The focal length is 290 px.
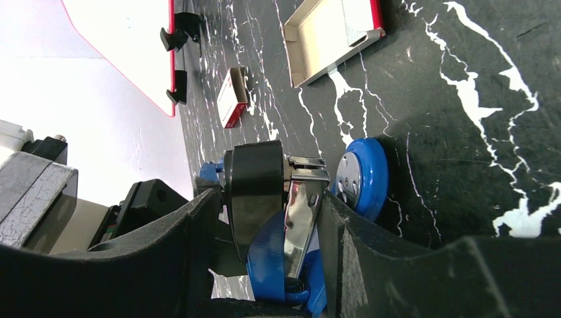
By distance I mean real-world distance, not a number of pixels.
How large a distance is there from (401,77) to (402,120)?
0.017 m

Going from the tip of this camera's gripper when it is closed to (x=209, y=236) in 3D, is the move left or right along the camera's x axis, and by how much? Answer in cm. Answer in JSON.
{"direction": "left", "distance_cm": 2.5}

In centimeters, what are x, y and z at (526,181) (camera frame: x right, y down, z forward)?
(6.9, 0.6, 8.0)

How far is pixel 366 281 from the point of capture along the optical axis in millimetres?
67

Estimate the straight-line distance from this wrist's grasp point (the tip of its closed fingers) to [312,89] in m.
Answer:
0.071

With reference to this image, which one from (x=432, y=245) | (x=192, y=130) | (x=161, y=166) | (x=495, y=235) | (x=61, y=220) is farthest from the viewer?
(x=161, y=166)

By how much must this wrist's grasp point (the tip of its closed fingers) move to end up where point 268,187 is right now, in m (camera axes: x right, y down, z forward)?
(0.003, -0.007, -0.027)

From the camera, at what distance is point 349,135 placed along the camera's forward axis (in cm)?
14.8

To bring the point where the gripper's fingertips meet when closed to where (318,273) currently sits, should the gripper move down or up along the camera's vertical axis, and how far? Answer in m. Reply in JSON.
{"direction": "down", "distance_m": 0.046}

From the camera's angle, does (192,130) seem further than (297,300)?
Yes

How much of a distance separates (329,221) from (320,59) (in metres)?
0.091

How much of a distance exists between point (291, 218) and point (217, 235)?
70 mm

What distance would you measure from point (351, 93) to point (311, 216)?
63 millimetres

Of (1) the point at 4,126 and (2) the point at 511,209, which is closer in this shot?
(2) the point at 511,209

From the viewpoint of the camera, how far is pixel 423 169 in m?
0.110

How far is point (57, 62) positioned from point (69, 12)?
25.7 centimetres

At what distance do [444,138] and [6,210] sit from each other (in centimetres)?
16.3

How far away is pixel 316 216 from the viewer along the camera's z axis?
13.6 centimetres

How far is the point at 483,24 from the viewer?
84mm

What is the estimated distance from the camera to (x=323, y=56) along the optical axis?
15.3 centimetres

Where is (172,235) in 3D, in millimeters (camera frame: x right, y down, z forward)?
(-33, 22, 87)

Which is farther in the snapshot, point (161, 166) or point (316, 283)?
point (161, 166)

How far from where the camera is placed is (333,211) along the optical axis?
0.109 meters

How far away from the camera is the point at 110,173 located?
0.753 meters

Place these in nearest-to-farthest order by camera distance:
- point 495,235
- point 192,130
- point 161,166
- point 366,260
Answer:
1. point 366,260
2. point 495,235
3. point 192,130
4. point 161,166

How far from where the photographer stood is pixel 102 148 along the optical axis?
0.759m

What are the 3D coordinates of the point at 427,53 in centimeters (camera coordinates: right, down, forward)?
(5.2, -3.9, 10.2)
